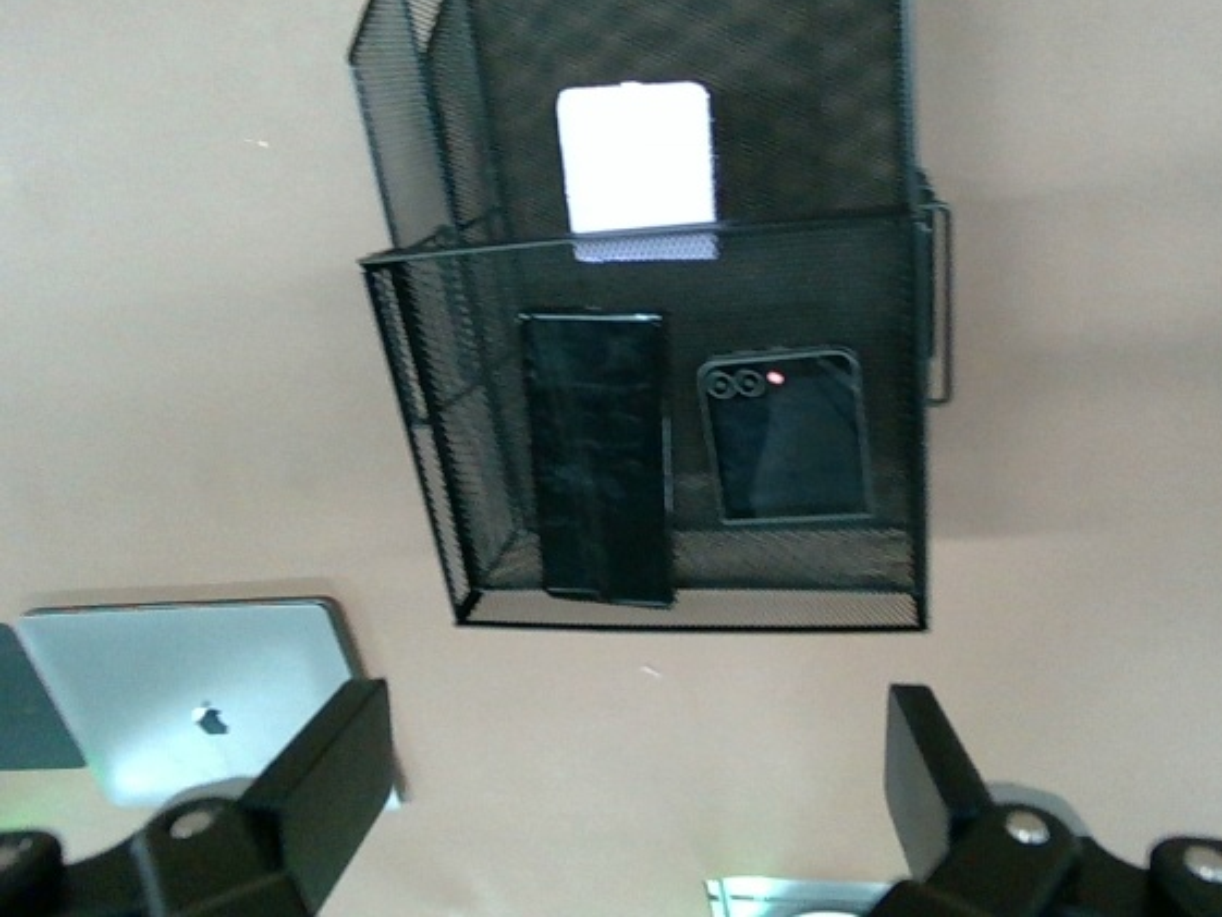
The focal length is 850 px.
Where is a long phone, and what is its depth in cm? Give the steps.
Position in the image: (593, 484)
Opposite edges: (532, 460), (665, 458)
Size in pixels = √((665 − 532)² + (460 − 458)²) = 133 px
Real size ≈ 6.8 cm
Distance from the camera = focal length × real size / size in pixels = 850 × 6.8 / 133 = 43.5 cm
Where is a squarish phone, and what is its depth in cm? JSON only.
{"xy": [785, 434], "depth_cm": 38.7}
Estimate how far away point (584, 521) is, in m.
0.424
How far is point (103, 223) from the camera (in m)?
0.573
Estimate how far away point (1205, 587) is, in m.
0.526
